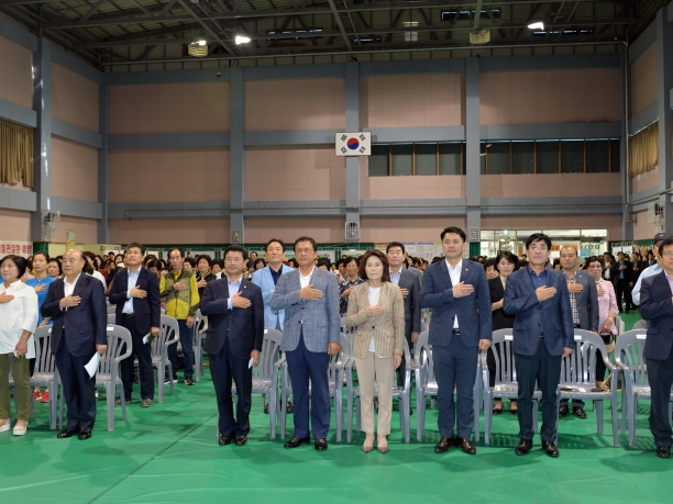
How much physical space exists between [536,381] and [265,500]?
2296 mm

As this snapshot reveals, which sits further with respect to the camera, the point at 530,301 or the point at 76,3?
the point at 76,3

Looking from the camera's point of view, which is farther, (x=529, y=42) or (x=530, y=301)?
(x=529, y=42)

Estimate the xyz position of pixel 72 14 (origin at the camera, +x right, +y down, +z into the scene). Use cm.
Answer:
(-788, -709, 1827)

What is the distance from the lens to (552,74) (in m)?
19.5

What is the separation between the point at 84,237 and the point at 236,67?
7.65 m

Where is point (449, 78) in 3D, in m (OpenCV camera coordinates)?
(3.71, -5.71, 19.88)

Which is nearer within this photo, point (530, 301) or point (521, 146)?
point (530, 301)

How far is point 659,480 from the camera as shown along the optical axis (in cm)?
402

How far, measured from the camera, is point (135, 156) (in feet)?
69.1

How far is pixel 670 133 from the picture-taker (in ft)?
52.8

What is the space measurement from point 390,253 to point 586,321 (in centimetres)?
202

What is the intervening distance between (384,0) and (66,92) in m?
10.2

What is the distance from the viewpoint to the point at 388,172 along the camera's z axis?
2013 cm

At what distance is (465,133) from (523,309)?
15.9 metres

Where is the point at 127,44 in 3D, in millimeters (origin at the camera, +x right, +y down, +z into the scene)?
(-6698, -6649, 19560)

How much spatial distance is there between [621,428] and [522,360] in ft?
4.13

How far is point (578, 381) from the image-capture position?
509 centimetres

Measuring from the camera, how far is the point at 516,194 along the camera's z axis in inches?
774

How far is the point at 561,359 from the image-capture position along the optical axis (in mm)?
4564

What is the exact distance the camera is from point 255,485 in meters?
4.00
